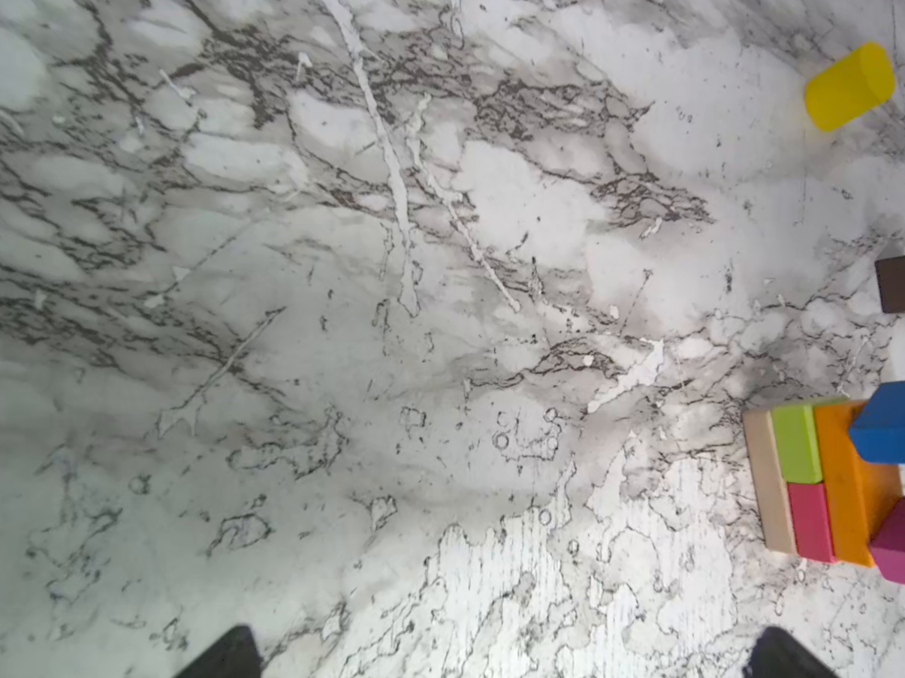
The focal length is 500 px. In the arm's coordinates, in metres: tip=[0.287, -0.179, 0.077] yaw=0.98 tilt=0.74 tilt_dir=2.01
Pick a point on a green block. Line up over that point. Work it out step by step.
Green block: pixel (794, 429)
Going straight down, the gripper lands at: (399, 574)
Gap right in the picture ≈ 0.158 m
Gap up in the picture ≈ 0.045 m
Picture right, in the arm's axes = (cos(yaw), sin(yaw)) = (cos(0.98), sin(0.98)) = (0.557, 0.830)
Picture up, in the arm's axes = (-sin(yaw), cos(yaw)) = (-0.830, 0.557)
Move = gap right × picture right + gap up × picture up = 0.158 × (0.557, 0.830) + 0.045 × (-0.830, 0.557) = (0.051, 0.156) m
New position = tip + move = (0.287, -0.179) + (0.051, 0.156) = (0.338, -0.023) m
Distance to move = √(0.051² + 0.156²) = 0.164 m
Lined up before the move (within 0.02 m)? 0.164 ≥ 0.02, so no
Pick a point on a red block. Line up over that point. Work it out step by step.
Red block: pixel (809, 495)
Going straight down, the gripper lands at: (399, 574)
Gap right in the picture ≈ 0.163 m
Gap up in the picture ≈ 0.019 m
Picture right, in the arm's axes = (cos(yaw), sin(yaw)) = (cos(0.98), sin(0.98)) = (0.557, 0.830)
Picture up, in the arm's axes = (-sin(yaw), cos(yaw)) = (-0.830, 0.557)
Move = gap right × picture right + gap up × picture up = 0.163 × (0.557, 0.830) + 0.019 × (-0.830, 0.557) = (0.075, 0.146) m
New position = tip + move = (0.287, -0.179) + (0.075, 0.146) = (0.362, -0.033) m
Distance to move = √(0.075² + 0.146²) = 0.164 m
Lined up before the move (within 0.02 m)? 0.164 ≥ 0.02, so no
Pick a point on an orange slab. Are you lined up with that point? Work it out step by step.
Orange slab: pixel (865, 486)
Going straight down, the gripper lands at: (399, 574)
Gap right in the picture ≈ 0.166 m
Gap up in the picture ≈ 0.023 m
Picture right, in the arm's axes = (cos(yaw), sin(yaw)) = (cos(0.98), sin(0.98)) = (0.557, 0.830)
Picture up, in the arm's axes = (-sin(yaw), cos(yaw)) = (-0.830, 0.557)
Move = gap right × picture right + gap up × picture up = 0.166 × (0.557, 0.830) + 0.023 × (-0.830, 0.557) = (0.073, 0.151) m
New position = tip + move = (0.287, -0.179) + (0.073, 0.151) = (0.360, -0.028) m
Distance to move = √(0.073² + 0.151²) = 0.168 m
Lined up (within 0.02 m)? 0.168 ≥ 0.02, so no
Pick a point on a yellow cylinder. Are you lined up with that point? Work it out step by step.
Yellow cylinder: pixel (855, 85)
Going straight down, the gripper lands at: (399, 574)
Gap right in the picture ≈ 0.222 m
Gap up in the picture ≈ 0.211 m
Picture right, in the arm's axes = (cos(yaw), sin(yaw)) = (cos(0.98), sin(0.98)) = (0.557, 0.830)
Picture up, in the arm's axes = (-sin(yaw), cos(yaw)) = (-0.830, 0.557)
Move = gap right × picture right + gap up × picture up = 0.222 × (0.557, 0.830) + 0.211 × (-0.830, 0.557) = (-0.051, 0.302) m
New position = tip + move = (0.287, -0.179) + (-0.051, 0.302) = (0.236, 0.123) m
Distance to move = √((-0.051)² + 0.302²) = 0.306 m
Lined up (within 0.02 m)? 0.306 ≥ 0.02, so no
